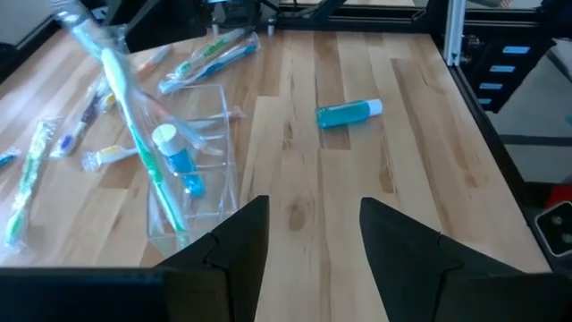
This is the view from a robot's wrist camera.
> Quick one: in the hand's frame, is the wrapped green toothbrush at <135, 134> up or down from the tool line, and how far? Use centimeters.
0.2 cm up
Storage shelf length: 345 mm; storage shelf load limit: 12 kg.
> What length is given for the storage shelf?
345 mm
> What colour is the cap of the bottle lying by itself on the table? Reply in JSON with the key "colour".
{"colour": "white"}
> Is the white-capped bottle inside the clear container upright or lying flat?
The bottle in the clear container is upright.
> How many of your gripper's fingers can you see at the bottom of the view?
Two gripper fingers are visible.
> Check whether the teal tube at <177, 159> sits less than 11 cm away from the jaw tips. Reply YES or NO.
NO
